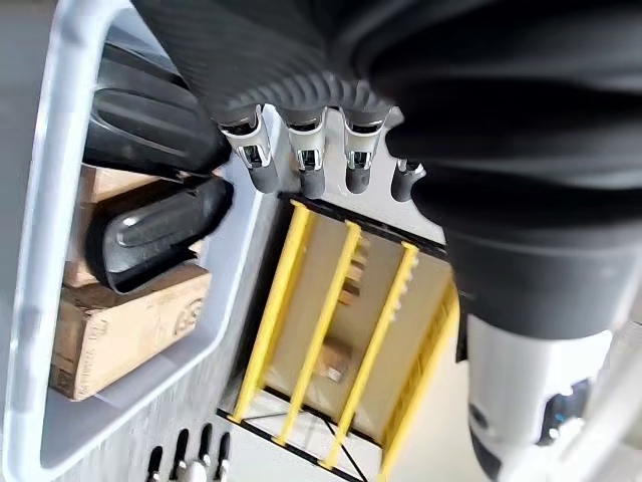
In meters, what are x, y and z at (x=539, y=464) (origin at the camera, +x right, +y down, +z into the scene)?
(0.047, 0.045, 0.070)

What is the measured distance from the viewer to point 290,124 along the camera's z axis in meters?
0.142

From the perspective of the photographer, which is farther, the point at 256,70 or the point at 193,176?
the point at 193,176

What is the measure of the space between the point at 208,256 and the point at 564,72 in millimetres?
634

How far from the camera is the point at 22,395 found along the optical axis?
0.968ft

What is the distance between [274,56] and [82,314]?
41.8 centimetres

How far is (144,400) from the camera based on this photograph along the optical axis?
0.489 m

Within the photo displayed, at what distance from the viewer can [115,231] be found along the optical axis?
381 millimetres

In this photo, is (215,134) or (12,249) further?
(215,134)

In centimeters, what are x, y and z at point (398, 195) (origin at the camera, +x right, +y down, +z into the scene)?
(3.7, -3.3, 16.4)

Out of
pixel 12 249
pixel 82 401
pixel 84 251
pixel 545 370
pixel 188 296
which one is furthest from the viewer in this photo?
pixel 188 296

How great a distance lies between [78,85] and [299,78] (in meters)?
0.244

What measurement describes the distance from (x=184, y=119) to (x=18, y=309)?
0.998ft

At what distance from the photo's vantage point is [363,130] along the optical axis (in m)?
0.141

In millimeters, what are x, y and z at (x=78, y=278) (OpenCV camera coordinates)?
(-297, 23, 376)

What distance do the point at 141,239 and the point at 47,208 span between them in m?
0.185

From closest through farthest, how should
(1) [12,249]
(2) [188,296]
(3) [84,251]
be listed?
(1) [12,249] < (3) [84,251] < (2) [188,296]

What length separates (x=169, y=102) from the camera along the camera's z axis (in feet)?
1.374

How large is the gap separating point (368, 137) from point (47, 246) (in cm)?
27.4

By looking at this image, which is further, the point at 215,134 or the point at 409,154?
the point at 215,134

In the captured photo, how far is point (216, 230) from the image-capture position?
0.608 m

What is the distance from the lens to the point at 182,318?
0.564 metres

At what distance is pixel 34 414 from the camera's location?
30.8 cm
